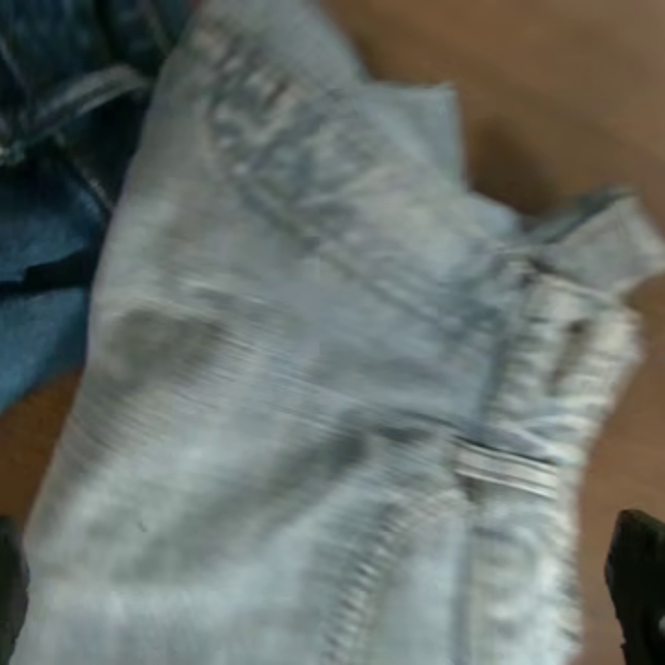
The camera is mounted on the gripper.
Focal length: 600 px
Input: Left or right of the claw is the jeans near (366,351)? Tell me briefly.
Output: For the jeans near (366,351), it's right.
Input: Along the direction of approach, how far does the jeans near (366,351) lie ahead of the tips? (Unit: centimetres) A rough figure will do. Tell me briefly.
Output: 11 centimeters from the fingertips.
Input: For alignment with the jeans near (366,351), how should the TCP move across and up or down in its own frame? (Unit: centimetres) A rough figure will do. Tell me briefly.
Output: It's 2 centimeters to the right and 2 centimeters down.
